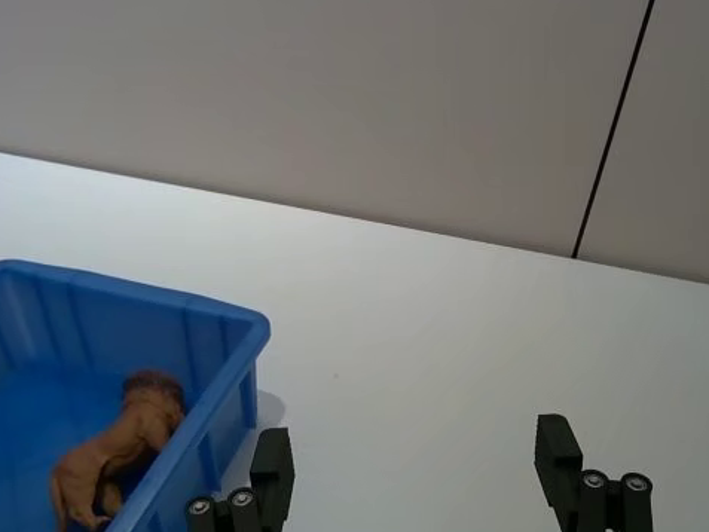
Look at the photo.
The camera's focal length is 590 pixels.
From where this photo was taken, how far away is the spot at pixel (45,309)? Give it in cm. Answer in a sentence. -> Looking through the camera, the spot at pixel (45,309) is about 37.1 centimeters away.
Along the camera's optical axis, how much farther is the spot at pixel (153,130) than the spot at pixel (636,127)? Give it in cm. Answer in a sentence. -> The spot at pixel (153,130) is farther from the camera than the spot at pixel (636,127) by 12.5 centimeters.
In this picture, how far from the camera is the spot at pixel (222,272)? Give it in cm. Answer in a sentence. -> From where the picture was taken, the spot at pixel (222,272) is about 49.4 centimeters away.
